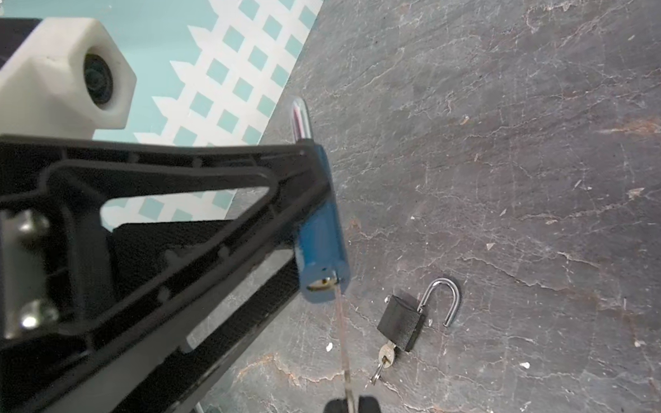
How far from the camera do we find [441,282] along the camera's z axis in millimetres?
274

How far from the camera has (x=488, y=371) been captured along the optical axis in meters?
0.230

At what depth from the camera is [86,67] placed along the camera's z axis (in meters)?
0.149

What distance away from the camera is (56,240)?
0.307ft

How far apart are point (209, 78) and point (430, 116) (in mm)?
438

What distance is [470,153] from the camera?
30.2cm

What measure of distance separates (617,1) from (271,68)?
0.558 m

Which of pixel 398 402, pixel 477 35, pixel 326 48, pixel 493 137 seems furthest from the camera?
pixel 326 48

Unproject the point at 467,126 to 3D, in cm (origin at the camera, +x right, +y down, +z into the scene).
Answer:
(11.8, -6.4, 31.4)

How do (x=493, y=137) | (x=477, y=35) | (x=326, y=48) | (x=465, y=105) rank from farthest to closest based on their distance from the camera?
1. (x=326, y=48)
2. (x=477, y=35)
3. (x=465, y=105)
4. (x=493, y=137)

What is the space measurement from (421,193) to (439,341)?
0.119 metres

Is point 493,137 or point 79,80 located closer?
point 79,80

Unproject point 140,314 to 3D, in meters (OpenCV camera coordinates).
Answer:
(-0.041, 0.022, 0.085)

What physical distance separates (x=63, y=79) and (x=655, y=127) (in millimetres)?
292

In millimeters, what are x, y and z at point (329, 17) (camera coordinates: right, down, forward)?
(2, -283, 607)

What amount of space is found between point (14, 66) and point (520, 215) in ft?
0.879

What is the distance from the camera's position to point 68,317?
85 mm

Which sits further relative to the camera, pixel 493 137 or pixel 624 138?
pixel 493 137

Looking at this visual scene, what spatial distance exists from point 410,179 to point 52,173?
284 millimetres

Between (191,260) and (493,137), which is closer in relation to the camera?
(191,260)

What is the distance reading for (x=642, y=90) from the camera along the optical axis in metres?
0.221

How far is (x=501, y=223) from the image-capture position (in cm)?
26.0

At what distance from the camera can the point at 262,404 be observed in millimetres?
379
